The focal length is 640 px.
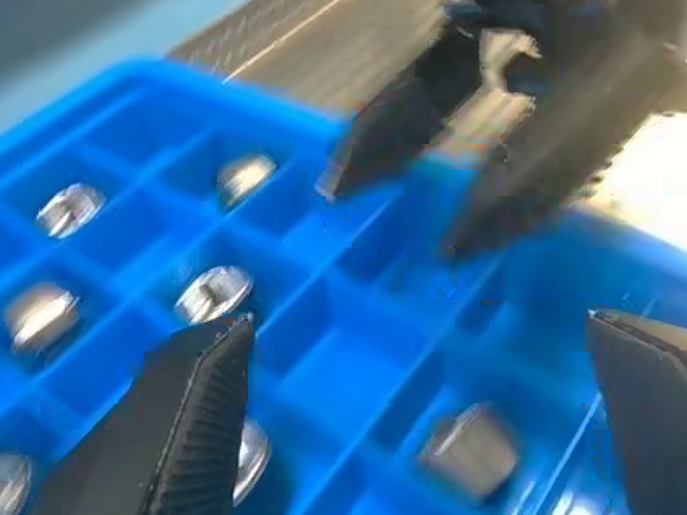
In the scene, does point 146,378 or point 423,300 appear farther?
point 423,300

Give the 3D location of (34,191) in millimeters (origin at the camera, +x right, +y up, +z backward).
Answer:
(-154, 32, -316)

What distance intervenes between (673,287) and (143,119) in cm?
27.5

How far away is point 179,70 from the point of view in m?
0.35

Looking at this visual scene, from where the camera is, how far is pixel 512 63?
0.23 metres

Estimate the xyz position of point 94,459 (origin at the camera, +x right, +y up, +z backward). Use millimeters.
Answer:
(-26, -21, -66)

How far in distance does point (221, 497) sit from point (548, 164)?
0.11 metres

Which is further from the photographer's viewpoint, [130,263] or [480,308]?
[130,263]

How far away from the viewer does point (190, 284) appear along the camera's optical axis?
271 millimetres

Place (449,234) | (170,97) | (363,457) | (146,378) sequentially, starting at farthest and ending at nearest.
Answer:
(170,97) → (363,457) → (449,234) → (146,378)

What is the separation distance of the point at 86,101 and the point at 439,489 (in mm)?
260

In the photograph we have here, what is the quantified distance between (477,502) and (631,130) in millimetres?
124

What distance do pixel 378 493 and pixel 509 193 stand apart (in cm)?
11.4

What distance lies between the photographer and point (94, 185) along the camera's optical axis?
0.33 meters

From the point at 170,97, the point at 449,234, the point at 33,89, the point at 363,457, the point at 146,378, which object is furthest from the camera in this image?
the point at 33,89

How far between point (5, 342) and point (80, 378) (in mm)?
49

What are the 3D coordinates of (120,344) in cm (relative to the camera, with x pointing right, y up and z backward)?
(-8.9, -3.5, -25.1)

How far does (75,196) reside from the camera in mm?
313

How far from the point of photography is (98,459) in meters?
0.07

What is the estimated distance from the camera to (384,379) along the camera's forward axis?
252 mm

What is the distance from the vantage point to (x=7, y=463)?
209 mm

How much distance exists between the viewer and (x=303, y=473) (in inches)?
8.81

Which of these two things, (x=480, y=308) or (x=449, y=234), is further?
(x=480, y=308)
